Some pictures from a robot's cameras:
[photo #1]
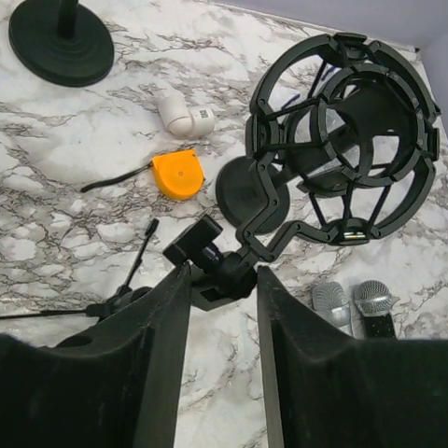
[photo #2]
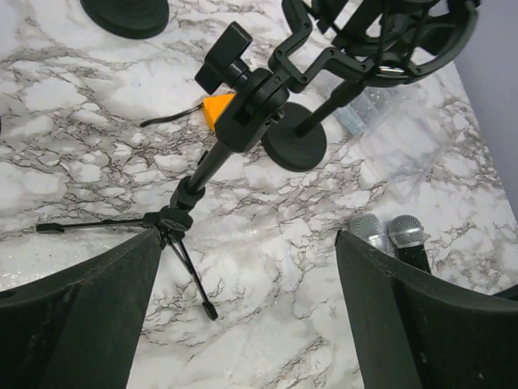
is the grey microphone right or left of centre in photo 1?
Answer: Right.
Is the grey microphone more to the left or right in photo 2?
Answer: Right.
